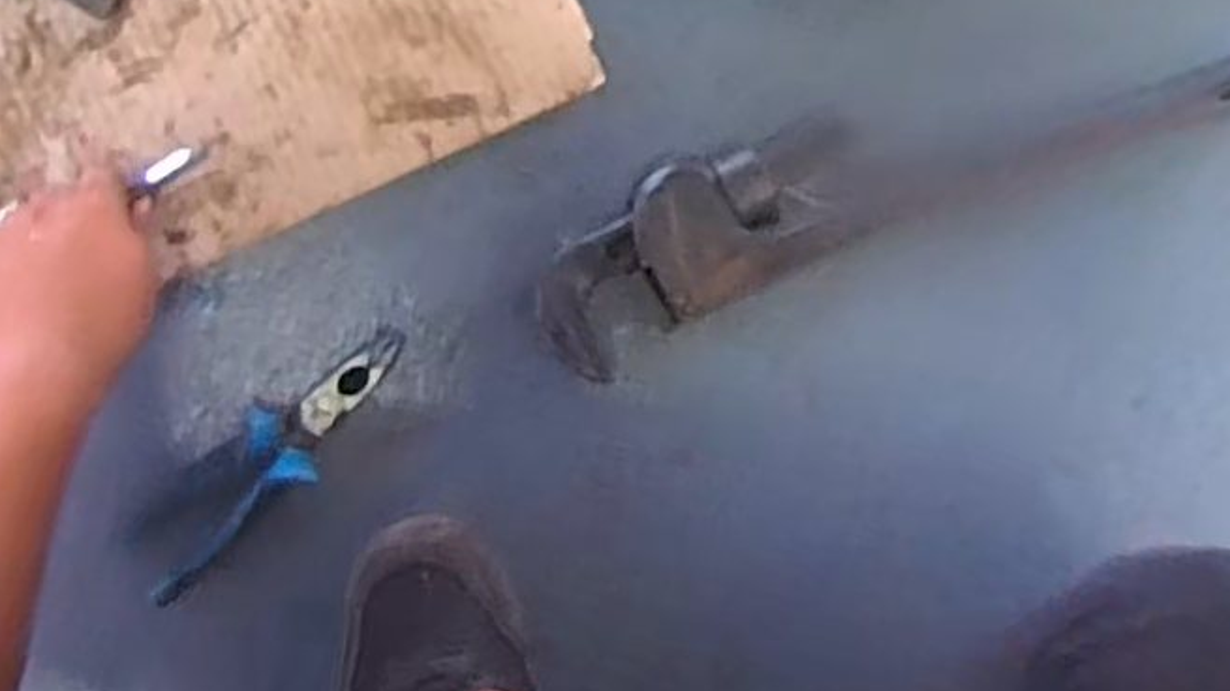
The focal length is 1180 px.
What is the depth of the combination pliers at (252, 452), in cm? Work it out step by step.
Opposite edges: (143, 541), (396, 327)
Actual size parallel to the image plane ≈ 19.1 cm
Size in pixels = √((396 − 143)² + (541 − 327)²) = 331 px
Distance from the camera = focal length × actual size ÷ size in pixels = 1180 × 19.1 ÷ 331 = 68.1 cm
